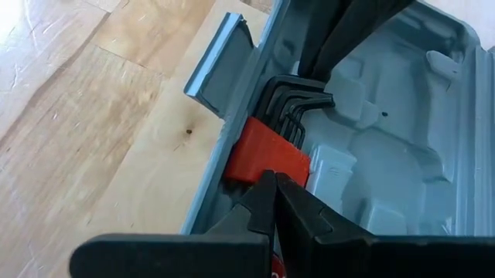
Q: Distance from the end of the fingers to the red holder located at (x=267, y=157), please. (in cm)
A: 1.4 cm
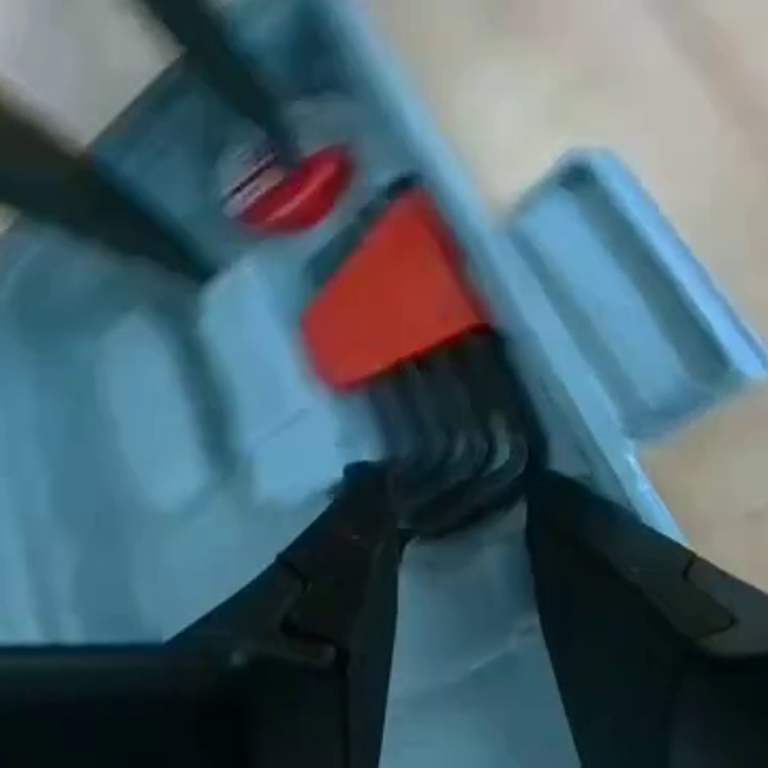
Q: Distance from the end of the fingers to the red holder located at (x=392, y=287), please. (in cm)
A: 4.3 cm
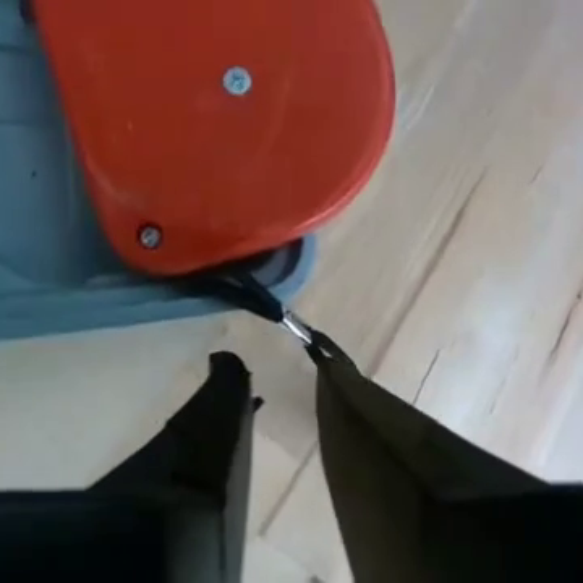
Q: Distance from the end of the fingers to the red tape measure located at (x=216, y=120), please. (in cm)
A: 5.5 cm
